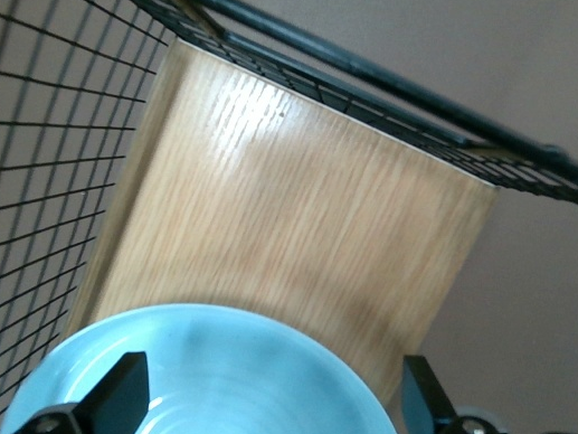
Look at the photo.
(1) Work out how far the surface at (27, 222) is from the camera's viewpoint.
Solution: It's roughly 37.3 centimeters from the lens.
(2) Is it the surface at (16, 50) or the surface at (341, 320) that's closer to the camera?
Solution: The nearer one is the surface at (341, 320).
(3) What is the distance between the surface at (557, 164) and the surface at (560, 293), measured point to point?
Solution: Looks like 31.1 centimeters.
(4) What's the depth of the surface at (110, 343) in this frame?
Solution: It's about 18.9 centimeters away.
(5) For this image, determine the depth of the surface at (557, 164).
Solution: 9.0 centimeters or so.
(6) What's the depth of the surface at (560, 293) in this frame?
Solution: That's 34.3 centimeters.
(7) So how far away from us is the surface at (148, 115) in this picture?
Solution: About 18.4 centimeters from the camera.
